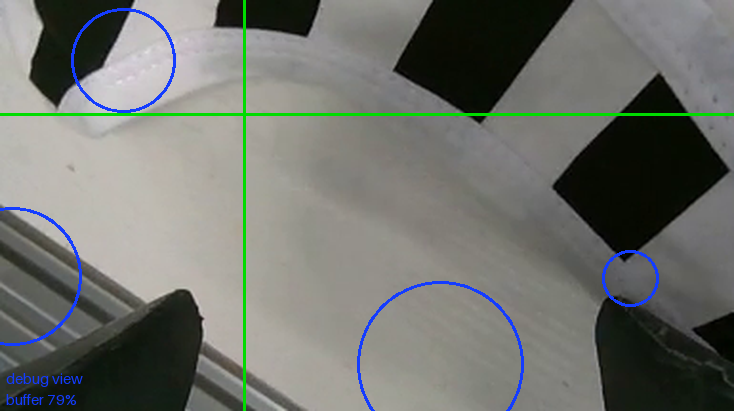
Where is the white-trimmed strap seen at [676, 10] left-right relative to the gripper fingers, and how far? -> right by 5 cm
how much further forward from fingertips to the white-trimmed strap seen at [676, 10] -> 2 cm
